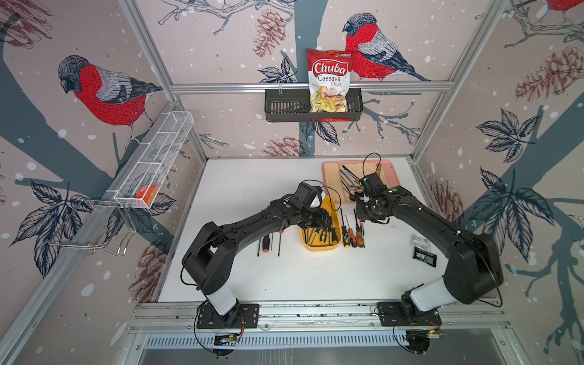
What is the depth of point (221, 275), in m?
0.457
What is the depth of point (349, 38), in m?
0.842
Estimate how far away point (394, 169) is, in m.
1.168
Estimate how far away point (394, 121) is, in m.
1.141
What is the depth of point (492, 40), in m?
0.789
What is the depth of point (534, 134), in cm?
64.1
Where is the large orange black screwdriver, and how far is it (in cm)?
(281, 231), 94.3 cm
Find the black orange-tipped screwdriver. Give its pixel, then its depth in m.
(266, 242), 0.894 m
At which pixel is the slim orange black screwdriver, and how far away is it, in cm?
(352, 238), 90.9 cm
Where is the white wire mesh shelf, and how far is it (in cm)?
(138, 187), 71.5 cm
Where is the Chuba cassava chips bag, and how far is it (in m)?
(329, 72), 0.832 m
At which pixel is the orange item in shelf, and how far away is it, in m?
(147, 192), 0.652 m
